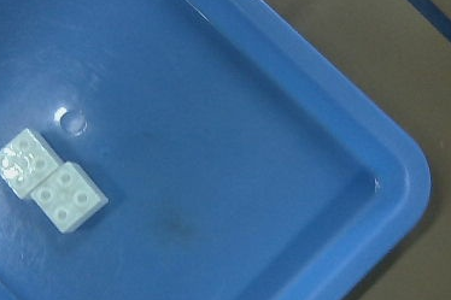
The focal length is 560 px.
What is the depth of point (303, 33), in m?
0.36
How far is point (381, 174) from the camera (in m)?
0.34
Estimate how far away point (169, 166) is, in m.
0.36
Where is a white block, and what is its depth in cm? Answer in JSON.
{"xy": [69, 196], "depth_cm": 34.5}
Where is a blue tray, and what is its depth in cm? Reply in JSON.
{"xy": [259, 182], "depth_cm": 35.8}
